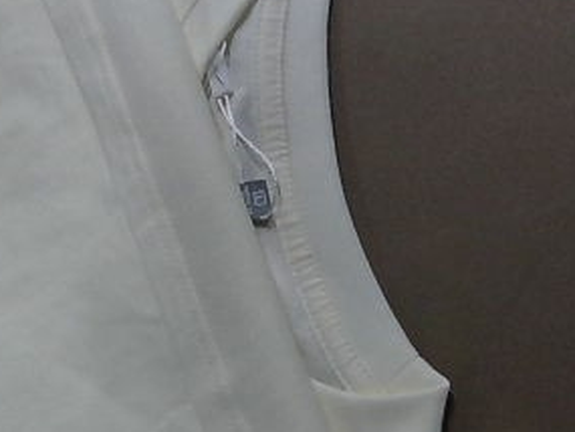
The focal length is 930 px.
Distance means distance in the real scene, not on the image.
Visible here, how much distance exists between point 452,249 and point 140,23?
15.0cm

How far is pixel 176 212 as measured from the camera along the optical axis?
0.353 meters

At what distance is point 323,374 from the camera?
1.082 ft

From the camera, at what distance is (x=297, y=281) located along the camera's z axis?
1.106ft

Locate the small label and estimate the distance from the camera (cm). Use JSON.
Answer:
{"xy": [249, 198], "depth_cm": 34.6}

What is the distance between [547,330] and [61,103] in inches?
8.21

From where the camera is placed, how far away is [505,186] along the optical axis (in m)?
0.312

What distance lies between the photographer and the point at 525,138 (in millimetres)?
312

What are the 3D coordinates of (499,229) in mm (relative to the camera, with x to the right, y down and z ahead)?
(71, 4, 312)

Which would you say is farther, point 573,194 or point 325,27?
point 325,27

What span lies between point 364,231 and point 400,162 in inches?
1.06

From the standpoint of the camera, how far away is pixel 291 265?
0.338 meters

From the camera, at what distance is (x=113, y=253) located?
36.3 cm

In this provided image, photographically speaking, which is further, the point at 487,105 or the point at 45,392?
the point at 45,392

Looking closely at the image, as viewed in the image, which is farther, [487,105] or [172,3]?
[172,3]

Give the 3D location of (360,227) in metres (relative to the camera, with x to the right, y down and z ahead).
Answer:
(0.026, 0.004, 0.331)

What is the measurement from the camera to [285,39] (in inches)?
13.46

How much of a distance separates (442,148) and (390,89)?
0.094 feet
